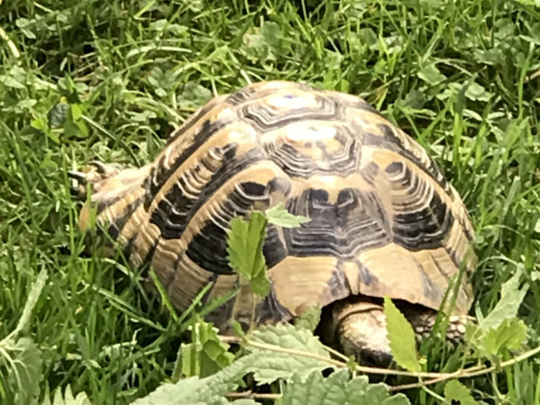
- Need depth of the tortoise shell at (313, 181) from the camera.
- 61.4 cm.
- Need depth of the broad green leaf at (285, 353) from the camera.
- 52.1 cm.
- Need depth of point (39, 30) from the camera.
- 86.9 cm.
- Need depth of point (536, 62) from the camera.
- 83.3 cm.
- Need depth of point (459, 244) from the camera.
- 64.4 cm.
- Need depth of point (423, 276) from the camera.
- 61.0 cm.
